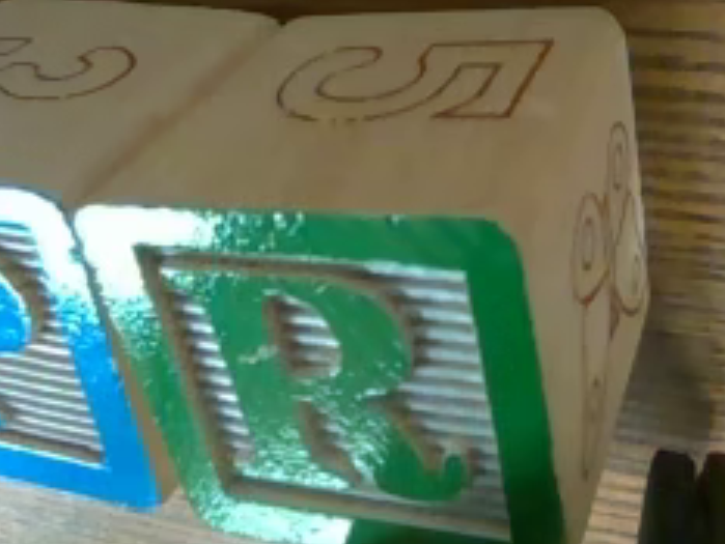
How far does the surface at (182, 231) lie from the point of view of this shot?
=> 6.5 centimetres
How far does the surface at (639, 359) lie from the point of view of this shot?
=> 9.6 centimetres
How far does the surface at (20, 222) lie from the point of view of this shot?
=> 7.0 centimetres
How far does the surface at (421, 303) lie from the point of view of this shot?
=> 6.1 centimetres
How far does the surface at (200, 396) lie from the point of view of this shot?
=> 7.4 centimetres
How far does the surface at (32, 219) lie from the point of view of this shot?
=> 7.0 centimetres
